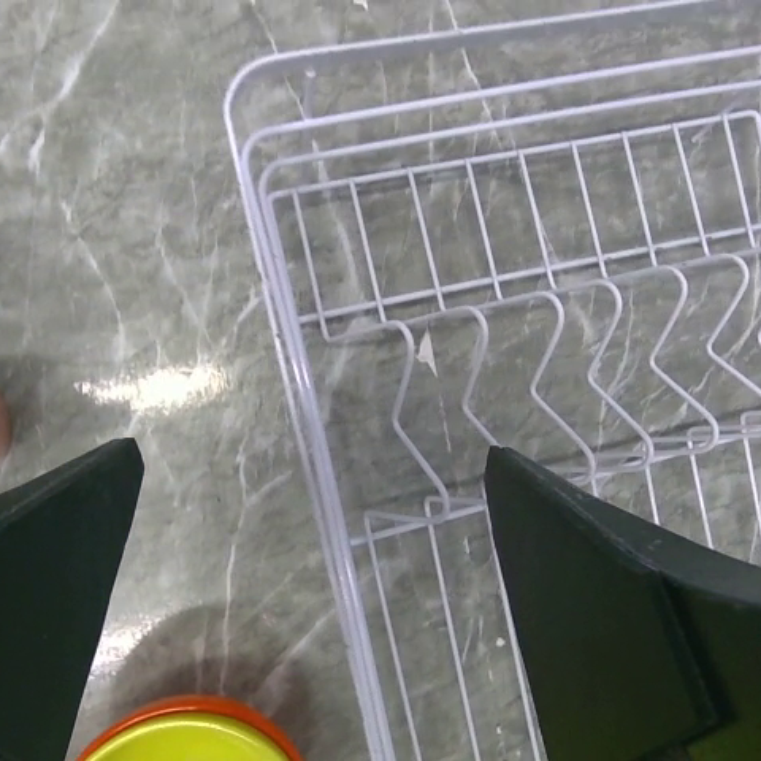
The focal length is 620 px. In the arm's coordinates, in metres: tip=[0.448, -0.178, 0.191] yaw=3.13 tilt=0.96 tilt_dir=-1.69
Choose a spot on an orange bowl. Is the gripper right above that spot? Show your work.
Orange bowl: at (205, 720)
Where the gripper would land: (276, 443)
Error right in the image ~ -0.030 m
Error up in the image ~ -0.111 m
Image right, in the arm's axes = (cos(yaw), sin(yaw)) = (cos(3.13), sin(3.13)) = (-1.000, 0.012)
Image up, in the arm's axes = (-sin(yaw), cos(yaw)) = (-0.012, -1.000)
Move = error right * image right + error up * image up = -0.030 * (-1.000, 0.012) + (-0.111) * (-0.012, -1.000) = (0.031, 0.111) m
Goal = tip + move = (0.448, -0.178) + (0.031, 0.111) = (0.479, -0.067) m
Distance to move = sqrt(0.031**2 + 0.111**2) = 0.115 m
Lined up (within 0.02 m)? 0.115 >= 0.02, so no
